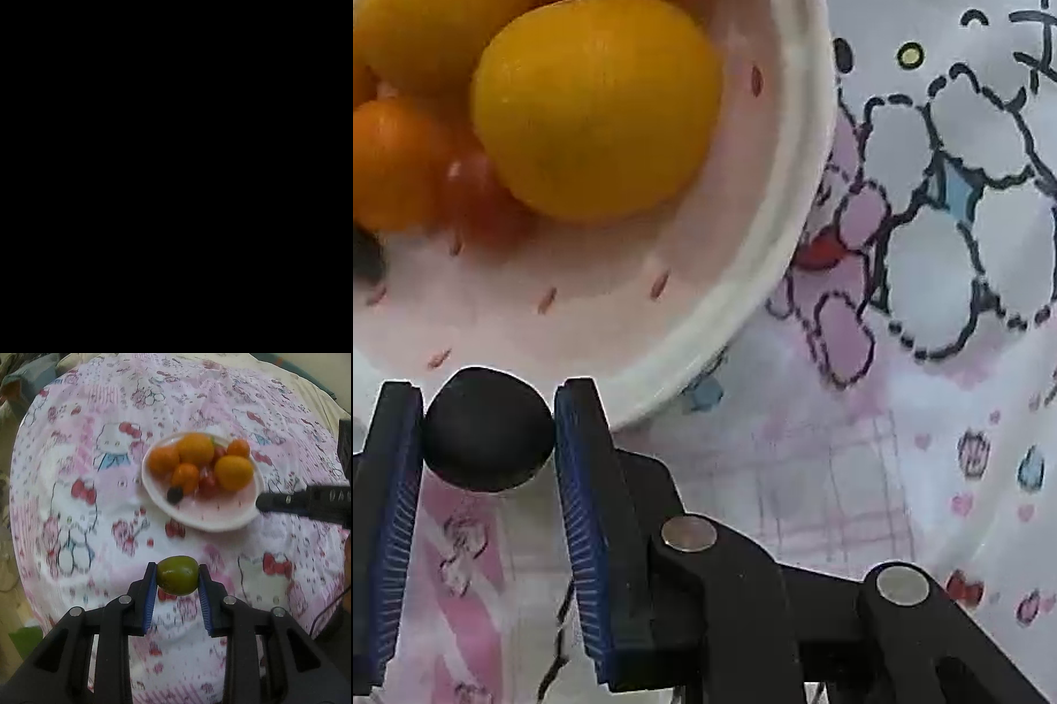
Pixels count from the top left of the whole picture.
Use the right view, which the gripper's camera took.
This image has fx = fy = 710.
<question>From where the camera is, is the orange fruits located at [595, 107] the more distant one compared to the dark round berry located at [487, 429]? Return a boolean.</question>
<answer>True</answer>
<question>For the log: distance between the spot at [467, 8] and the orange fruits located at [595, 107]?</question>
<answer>Around 6.3 centimetres.</answer>
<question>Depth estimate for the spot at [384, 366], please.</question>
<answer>Around 19.9 centimetres.</answer>
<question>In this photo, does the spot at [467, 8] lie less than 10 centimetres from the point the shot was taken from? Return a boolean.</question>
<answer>False</answer>
